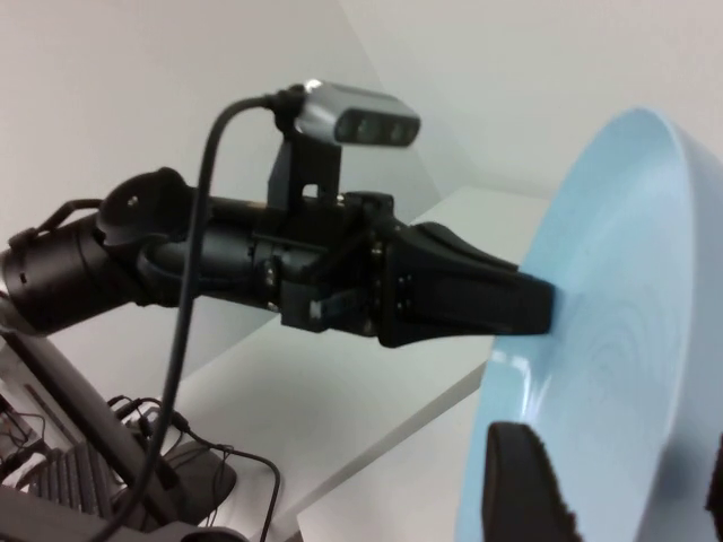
Roughly how far is the spot at pixel column 194, row 378 from the spot at pixel column 445, row 90 in the actual scene? In cm, please.
Answer:
62.0 centimeters
Compute the depth of the spot at pixel column 242, row 37 in camera coordinates. In cm, please.
Answer:
103.8 centimeters
Camera-wise, the spot at pixel column 147, row 293 or the spot at pixel column 445, row 90, which is closer?
Answer:
the spot at pixel column 147, row 293
Is the spot at pixel column 70, row 150 farther from the camera than the spot at pixel column 194, row 378?
Answer:
no
Please report the distance between the lens and the spot at pixel column 542, row 89. In cm, please.
Answer:
81.3 centimeters
Estimate the camera's range to the spot at pixel column 252, row 479. In cm, please.
Answer:
82.4 centimeters
I want to know how far the spot at pixel column 542, row 89 is from the spot at pixel column 252, row 479. In cm, please.
Answer:
57.7 centimeters
